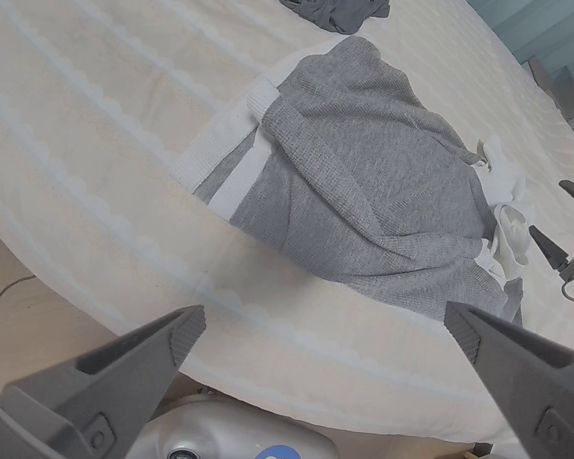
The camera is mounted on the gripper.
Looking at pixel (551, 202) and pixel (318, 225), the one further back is pixel (551, 202).
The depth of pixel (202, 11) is 25.8 cm.
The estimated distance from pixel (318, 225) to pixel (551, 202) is 73.3 cm.
